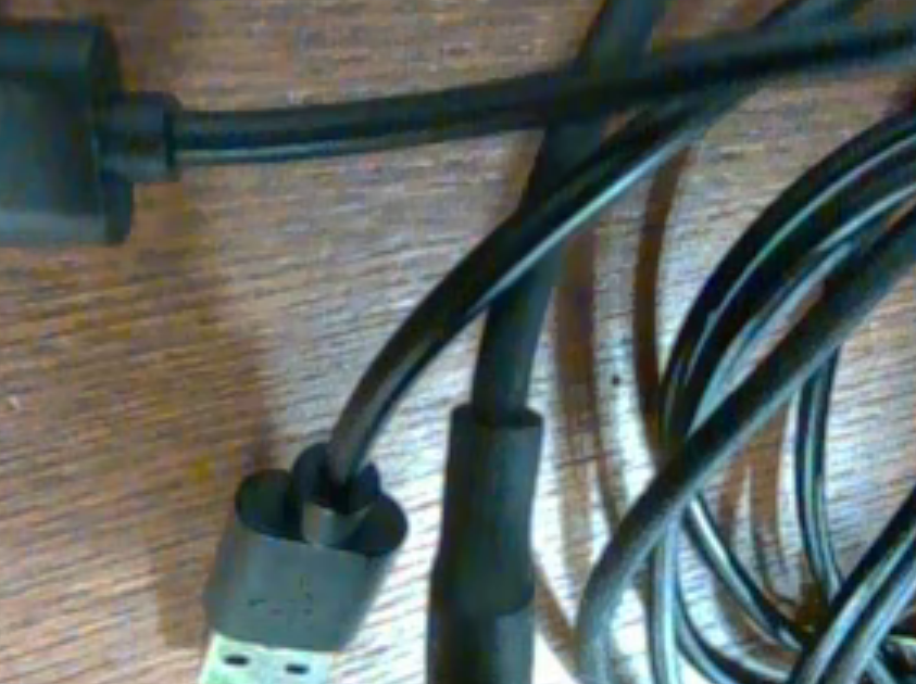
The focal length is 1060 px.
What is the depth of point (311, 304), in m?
0.10
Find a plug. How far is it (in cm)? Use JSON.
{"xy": [311, 539], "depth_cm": 9.9}
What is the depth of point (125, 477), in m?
0.10
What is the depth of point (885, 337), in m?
0.13
